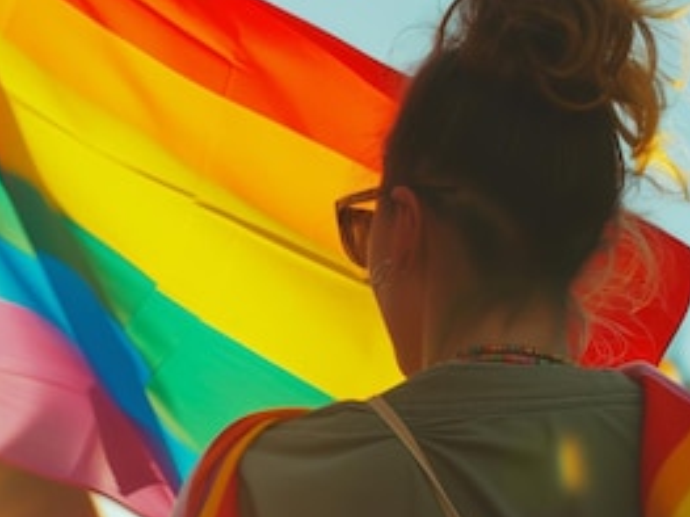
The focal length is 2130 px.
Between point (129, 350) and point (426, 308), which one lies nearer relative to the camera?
point (426, 308)

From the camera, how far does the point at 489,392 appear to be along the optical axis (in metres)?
2.25

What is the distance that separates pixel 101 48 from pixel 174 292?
0.52 meters

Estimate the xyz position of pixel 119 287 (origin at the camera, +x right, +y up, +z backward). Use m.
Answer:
(-0.41, -0.05, -3.89)

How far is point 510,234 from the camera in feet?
7.65

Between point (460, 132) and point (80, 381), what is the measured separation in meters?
1.71

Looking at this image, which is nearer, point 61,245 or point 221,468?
point 221,468

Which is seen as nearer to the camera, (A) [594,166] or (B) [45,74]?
(A) [594,166]

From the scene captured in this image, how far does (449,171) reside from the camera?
2349mm

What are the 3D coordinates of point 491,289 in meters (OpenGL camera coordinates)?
(0.16, -0.03, -2.34)

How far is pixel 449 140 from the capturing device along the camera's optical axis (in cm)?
235

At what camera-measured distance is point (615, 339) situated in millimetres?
3416

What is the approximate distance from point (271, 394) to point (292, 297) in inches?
7.6

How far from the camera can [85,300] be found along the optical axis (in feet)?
12.9

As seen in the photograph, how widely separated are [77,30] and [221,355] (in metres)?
0.72

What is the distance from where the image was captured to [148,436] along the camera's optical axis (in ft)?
12.6

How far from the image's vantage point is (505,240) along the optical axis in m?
2.33

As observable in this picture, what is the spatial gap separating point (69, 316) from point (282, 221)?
0.44m

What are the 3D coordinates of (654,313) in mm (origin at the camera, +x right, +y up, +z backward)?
(507, -91, -3543)

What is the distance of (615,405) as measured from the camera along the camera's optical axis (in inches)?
89.3

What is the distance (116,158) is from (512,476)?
77.3 inches
